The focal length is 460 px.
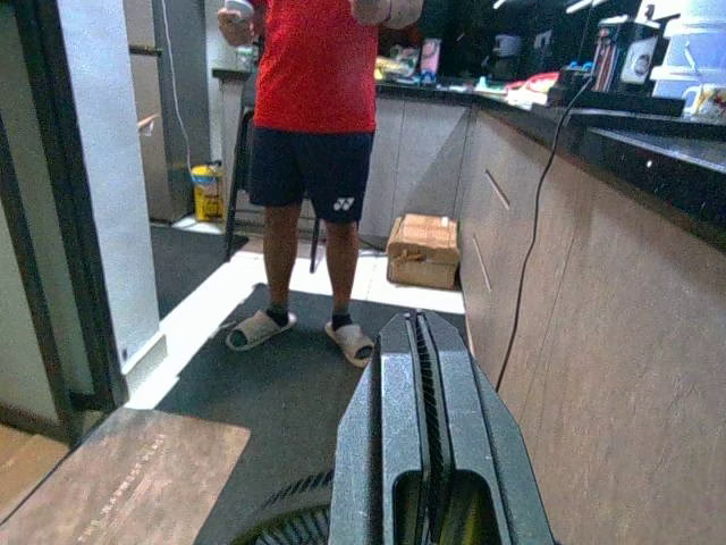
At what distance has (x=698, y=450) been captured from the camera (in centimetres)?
35.6

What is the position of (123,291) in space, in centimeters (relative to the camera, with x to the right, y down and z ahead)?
(-57.0, 5.3, 107.4)

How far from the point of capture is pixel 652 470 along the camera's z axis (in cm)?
41.1

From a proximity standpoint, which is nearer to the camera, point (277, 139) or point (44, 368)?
point (44, 368)

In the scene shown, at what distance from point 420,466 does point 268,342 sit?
1364 mm

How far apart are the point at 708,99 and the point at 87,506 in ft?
4.692

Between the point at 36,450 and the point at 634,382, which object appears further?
the point at 36,450

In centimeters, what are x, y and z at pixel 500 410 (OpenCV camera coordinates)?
(2.3, 2.4, 7.9)

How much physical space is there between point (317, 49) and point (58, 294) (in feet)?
2.553

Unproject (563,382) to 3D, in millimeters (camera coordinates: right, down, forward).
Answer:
(275, 159, 644)

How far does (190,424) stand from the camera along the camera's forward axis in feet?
3.532

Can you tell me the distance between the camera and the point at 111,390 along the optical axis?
1066mm

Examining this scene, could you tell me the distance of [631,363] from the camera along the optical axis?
0.468m

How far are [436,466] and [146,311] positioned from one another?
4.077 ft

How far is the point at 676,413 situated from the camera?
38.7 cm

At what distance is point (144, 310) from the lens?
1.165 metres

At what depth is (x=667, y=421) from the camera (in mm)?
396

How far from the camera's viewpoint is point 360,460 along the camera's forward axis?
0.228ft

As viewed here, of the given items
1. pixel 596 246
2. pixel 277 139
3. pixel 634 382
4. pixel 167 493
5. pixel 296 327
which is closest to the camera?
pixel 634 382

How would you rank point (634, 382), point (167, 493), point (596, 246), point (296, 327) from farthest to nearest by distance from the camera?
1. point (296, 327)
2. point (167, 493)
3. point (596, 246)
4. point (634, 382)

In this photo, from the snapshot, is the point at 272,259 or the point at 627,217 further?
the point at 272,259

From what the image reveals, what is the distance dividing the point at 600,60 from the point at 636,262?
1.983ft

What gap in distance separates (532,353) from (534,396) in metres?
0.077
